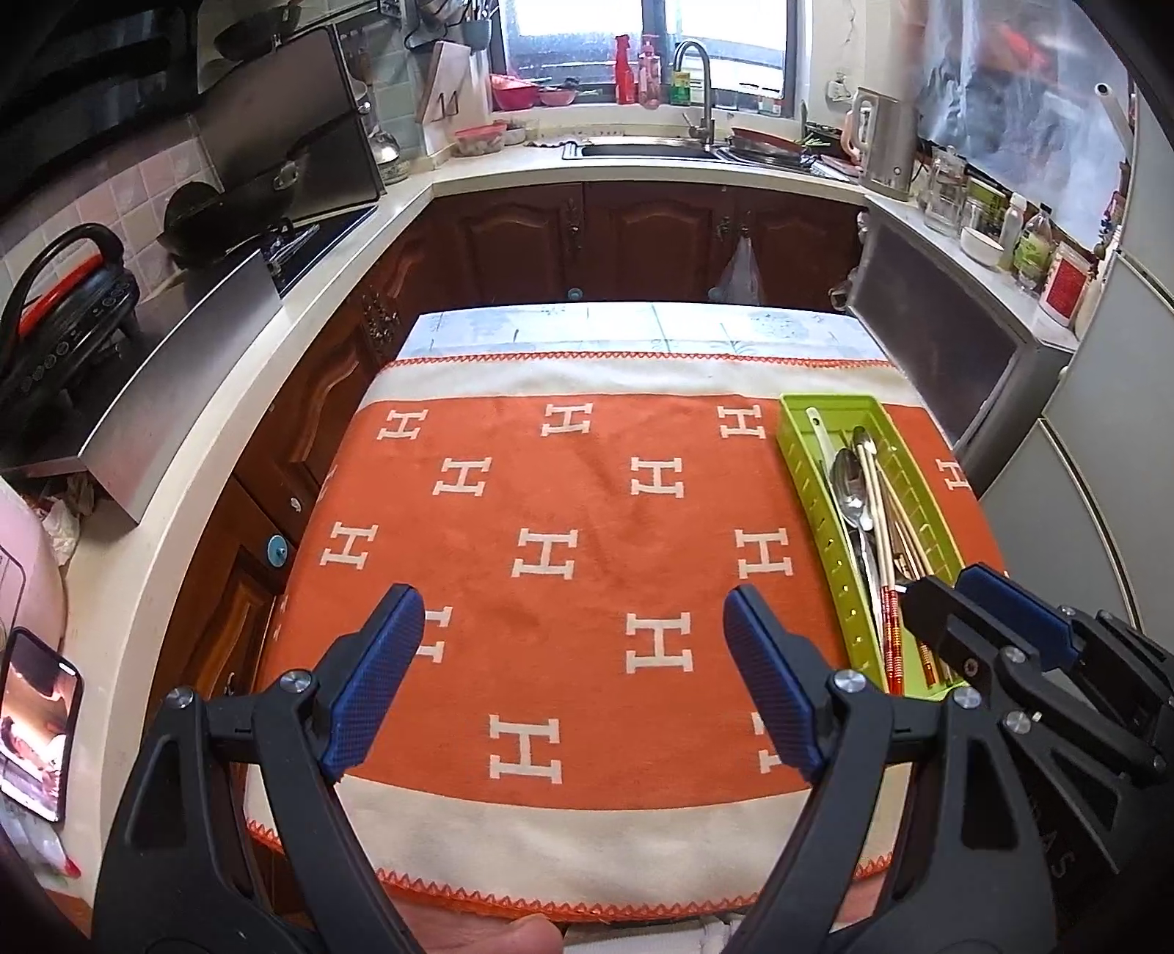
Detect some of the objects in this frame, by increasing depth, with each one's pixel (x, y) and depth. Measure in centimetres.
1. orange tablecloth: [574, 730], 25.5 cm
2. wooden chopstick: [892, 640], 26.0 cm
3. metal spoon: [847, 476], 34.5 cm
4. green plastic basket: [798, 443], 35.7 cm
5. metal sink: [628, 147], 104.4 cm
6. glass jar: [770, 100], 108.7 cm
7. glass jar: [748, 97], 109.5 cm

